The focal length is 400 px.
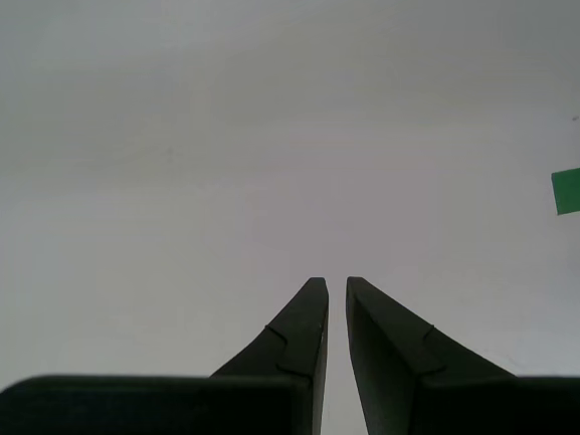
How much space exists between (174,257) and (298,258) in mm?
73

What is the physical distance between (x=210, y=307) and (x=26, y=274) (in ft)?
0.369

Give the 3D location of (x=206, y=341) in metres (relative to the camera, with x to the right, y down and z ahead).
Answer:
(-0.049, 0.073, 0.233)

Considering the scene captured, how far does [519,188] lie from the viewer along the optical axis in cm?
22.7

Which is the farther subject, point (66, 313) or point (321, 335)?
point (66, 313)

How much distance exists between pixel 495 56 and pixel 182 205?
0.201 meters

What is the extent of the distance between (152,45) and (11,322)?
0.606ft

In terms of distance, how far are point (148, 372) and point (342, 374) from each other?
0.116 metres

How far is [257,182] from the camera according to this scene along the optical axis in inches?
9.08

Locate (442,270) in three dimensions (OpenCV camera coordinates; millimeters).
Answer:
(89, 31, 228)

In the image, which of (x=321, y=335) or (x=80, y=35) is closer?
(x=321, y=335)

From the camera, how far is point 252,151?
23.1cm

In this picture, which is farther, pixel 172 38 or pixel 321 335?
pixel 172 38

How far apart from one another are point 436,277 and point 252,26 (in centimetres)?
18.1

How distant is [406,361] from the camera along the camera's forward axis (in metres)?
0.061

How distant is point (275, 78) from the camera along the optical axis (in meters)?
0.230

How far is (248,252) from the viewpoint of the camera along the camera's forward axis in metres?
0.231

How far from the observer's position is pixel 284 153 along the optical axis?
0.755 ft

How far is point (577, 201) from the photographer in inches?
8.92

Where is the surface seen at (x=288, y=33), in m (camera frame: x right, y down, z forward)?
(-0.001, -0.106, 0.230)

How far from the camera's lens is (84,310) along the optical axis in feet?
0.768
